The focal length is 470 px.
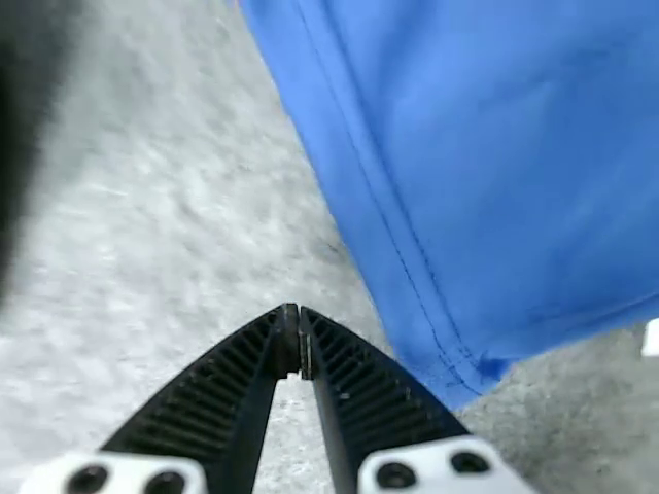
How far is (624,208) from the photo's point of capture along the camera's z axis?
126 mm

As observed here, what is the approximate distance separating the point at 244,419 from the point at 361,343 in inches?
1.30

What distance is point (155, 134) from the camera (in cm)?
13.4

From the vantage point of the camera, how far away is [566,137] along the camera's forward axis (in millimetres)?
124

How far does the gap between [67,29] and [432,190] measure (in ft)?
0.360

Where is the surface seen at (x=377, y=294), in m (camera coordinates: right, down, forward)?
(0.018, 0.016, 0.139)

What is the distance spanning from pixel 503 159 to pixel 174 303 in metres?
0.107

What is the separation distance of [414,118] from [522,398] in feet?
0.300

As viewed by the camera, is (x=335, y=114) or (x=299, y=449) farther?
(x=299, y=449)

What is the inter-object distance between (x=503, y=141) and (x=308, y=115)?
0.173ft

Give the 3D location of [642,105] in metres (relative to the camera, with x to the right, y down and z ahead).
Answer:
(0.083, -0.035, 0.119)

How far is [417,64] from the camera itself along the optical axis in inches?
4.80

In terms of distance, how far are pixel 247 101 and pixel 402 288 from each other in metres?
0.069

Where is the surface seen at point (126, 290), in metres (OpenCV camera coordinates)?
(-0.061, 0.016, 0.150)

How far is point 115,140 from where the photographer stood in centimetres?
13.6

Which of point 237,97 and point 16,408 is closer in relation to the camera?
point 237,97

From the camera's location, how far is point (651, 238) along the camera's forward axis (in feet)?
0.416

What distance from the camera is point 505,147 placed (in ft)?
0.413

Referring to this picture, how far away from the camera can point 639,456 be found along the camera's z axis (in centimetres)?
14.6

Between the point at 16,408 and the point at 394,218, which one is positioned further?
the point at 16,408

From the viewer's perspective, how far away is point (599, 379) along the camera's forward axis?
14.1 cm
